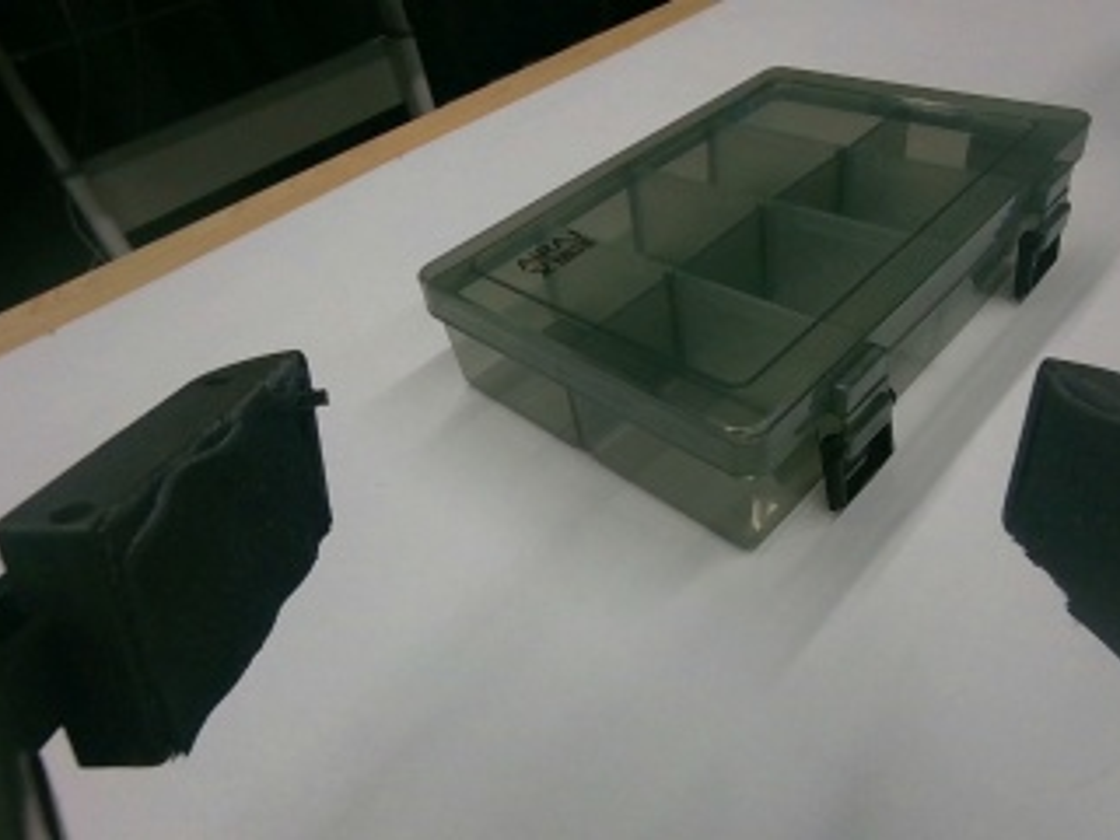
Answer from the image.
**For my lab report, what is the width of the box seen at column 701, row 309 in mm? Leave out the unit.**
211

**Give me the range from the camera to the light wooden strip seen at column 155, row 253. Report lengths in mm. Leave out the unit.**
441

